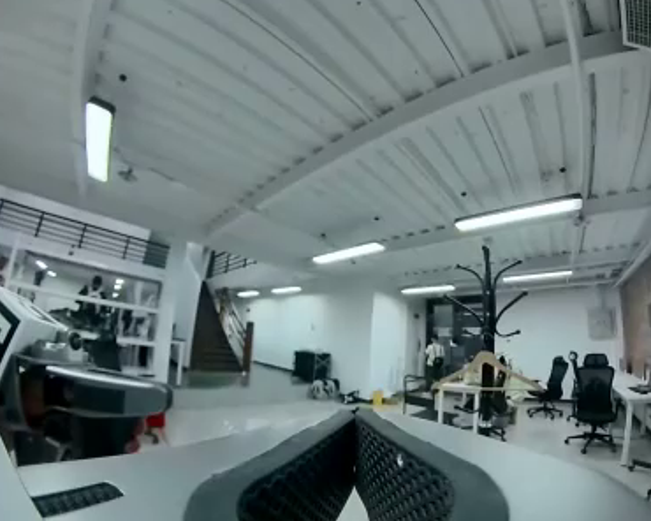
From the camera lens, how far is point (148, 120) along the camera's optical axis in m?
2.036

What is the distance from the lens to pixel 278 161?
253.5 centimetres

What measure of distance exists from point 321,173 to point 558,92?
1.916m

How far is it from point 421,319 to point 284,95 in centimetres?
519.4

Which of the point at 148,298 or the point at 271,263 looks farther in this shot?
the point at 271,263

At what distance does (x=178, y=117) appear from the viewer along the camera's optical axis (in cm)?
201.6

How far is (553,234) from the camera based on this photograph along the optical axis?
306.5cm

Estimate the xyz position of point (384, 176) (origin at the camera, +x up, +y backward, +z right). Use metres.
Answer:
(0.852, -2.590, 0.586)

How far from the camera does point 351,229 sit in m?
3.930

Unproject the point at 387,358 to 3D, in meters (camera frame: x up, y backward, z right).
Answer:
(-2.029, -5.161, 1.286)

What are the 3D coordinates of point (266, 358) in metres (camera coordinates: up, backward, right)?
(-2.464, -6.416, -1.527)

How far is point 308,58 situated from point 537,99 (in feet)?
5.069

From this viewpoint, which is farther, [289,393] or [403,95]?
[289,393]

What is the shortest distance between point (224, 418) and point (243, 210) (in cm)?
302.1

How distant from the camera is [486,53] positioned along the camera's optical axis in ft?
3.895

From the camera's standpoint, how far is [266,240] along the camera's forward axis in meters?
4.496

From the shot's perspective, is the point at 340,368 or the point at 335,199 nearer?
the point at 335,199

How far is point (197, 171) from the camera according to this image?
2.800 metres

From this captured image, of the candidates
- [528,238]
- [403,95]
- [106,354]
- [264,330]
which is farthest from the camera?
[264,330]

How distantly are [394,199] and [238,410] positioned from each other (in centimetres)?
400.0

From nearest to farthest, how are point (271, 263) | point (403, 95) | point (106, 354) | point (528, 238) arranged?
point (403, 95)
point (106, 354)
point (528, 238)
point (271, 263)

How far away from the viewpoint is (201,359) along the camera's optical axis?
18.447 feet

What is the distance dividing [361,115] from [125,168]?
7.170 ft
